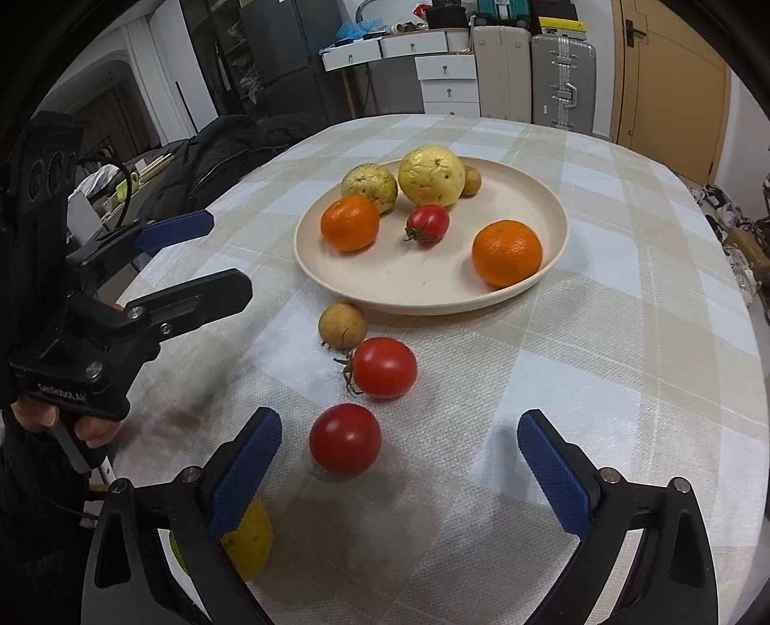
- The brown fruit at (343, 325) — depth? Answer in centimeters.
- About 14.5 cm
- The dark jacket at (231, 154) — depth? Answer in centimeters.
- About 62.8 cm
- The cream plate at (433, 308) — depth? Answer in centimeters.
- About 14.2 cm
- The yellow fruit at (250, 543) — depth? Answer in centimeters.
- About 8.3 cm
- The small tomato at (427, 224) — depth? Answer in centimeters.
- About 18.2 cm
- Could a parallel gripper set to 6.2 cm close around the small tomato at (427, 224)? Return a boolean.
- True
